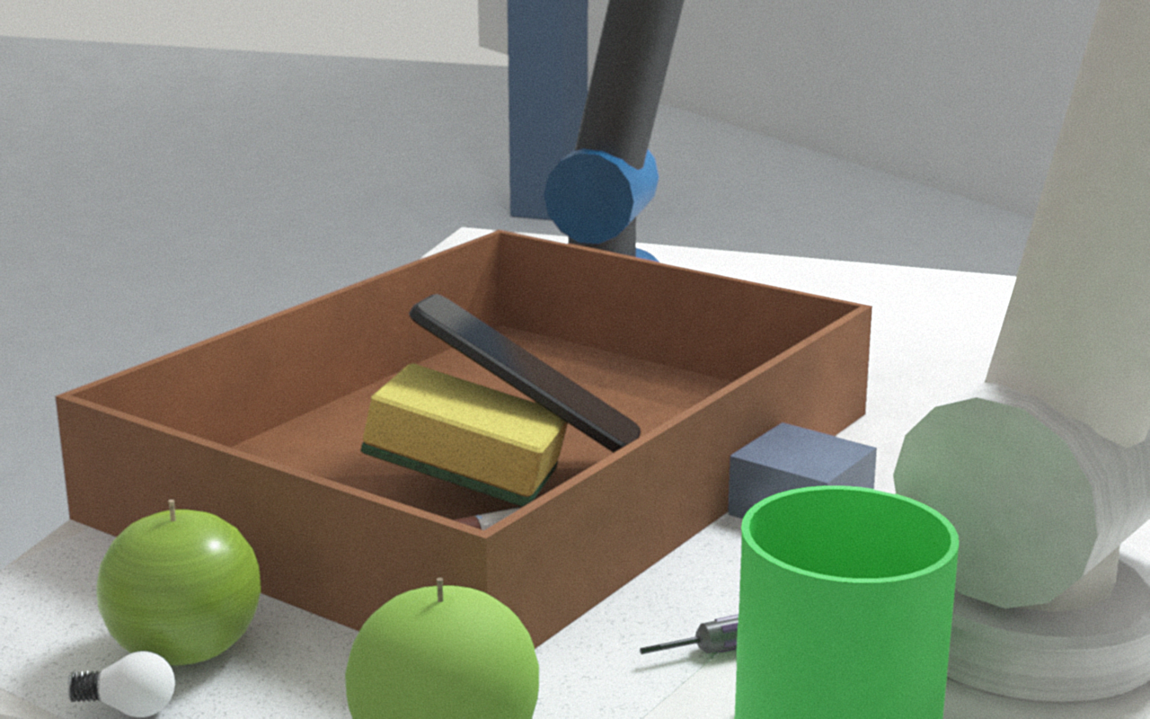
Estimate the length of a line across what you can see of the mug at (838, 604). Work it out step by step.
Real span ≈ 8.8 cm
Edges: (738, 600), (952, 609)
Span in the image = √((952 − 738)² + (609 − 600)²) = 214 px
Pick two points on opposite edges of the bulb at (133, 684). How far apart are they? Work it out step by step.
Real span ≈ 4.7 cm
Edges: (67, 684), (173, 684)
Span in the image = 173 − 67 = 106 px
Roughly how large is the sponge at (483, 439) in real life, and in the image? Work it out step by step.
Real span ≈ 11.1 cm
Edges: (370, 402), (557, 463)
Span in the image = √((557 − 370)² + (463 − 402)²) = 197 px
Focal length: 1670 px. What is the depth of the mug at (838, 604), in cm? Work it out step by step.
Depth = focal length × real span ÷ span in the image = 1670 × 8.8 ÷ 214 = 68.7 cm
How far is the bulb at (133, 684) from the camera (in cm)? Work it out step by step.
Depth = focal length × real span ÷ span in the image = 1670 × 4.7 ÷ 106 = 74.0 cm
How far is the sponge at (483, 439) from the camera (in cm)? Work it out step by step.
Depth = focal length × real span ÷ span in the image = 1670 × 11.1 ÷ 197 = 94.1 cm
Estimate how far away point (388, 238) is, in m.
3.675
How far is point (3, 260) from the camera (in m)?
3.524
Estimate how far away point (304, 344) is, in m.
1.067
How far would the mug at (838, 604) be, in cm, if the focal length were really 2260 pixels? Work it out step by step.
Depth = focal length × real span ÷ span in the image = 2260 × 8.8 ÷ 214 = 92.9 cm
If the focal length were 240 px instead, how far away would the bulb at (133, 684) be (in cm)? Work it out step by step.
Depth = focal length × real span ÷ span in the image = 240 × 4.7 ÷ 106 = 10.6 cm
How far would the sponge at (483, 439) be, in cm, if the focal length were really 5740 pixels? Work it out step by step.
Depth = focal length × real span ÷ span in the image = 5740 × 11.1 ÷ 197 = 323.4 cm
